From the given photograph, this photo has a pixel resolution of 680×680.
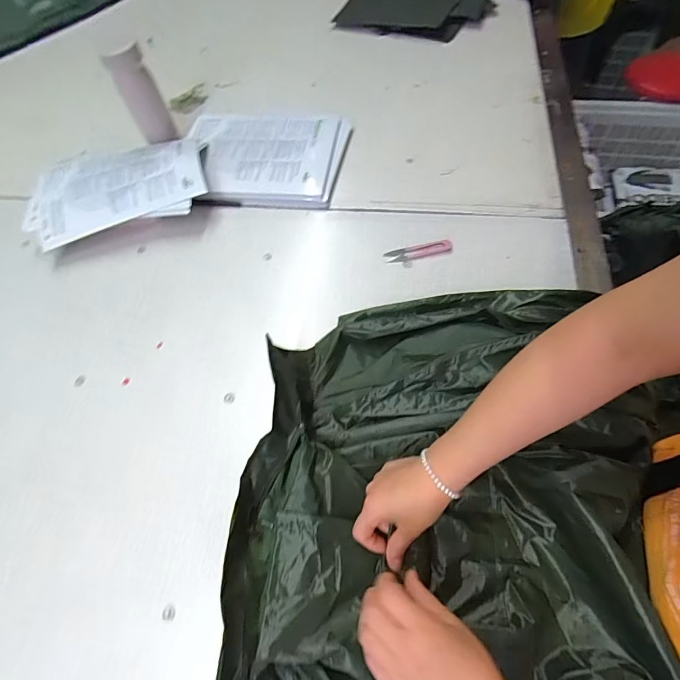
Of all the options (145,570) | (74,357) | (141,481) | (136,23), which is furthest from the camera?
(136,23)

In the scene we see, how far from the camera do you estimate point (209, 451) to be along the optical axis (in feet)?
1.697

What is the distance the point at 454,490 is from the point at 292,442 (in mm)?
188

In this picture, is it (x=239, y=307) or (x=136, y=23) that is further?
(x=136, y=23)

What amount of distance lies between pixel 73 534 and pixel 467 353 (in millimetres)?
517

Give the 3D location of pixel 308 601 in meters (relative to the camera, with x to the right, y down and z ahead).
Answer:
(-0.031, 0.256, 0.400)

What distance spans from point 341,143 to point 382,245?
29.9cm

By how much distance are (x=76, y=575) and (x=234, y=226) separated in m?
0.532

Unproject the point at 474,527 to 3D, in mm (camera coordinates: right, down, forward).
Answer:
(145, 202, 439)

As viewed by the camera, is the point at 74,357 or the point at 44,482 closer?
the point at 44,482

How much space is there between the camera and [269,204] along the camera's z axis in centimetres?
70.6

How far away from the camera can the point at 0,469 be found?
1.731 feet

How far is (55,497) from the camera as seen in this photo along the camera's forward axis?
19.97 inches

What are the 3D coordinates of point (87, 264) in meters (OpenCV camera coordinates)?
(-0.421, -0.126, 0.679)

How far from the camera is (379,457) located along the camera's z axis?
47.3cm

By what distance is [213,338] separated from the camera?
593 millimetres

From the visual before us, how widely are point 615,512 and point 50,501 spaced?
63.7 centimetres

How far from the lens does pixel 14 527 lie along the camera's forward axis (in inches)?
19.37

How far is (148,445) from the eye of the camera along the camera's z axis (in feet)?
1.747

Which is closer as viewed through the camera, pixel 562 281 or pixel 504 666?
pixel 504 666

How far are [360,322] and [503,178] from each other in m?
0.436

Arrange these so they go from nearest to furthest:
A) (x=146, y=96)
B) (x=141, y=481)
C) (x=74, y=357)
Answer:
(x=141, y=481) < (x=74, y=357) < (x=146, y=96)

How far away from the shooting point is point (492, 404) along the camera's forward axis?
0.373 metres
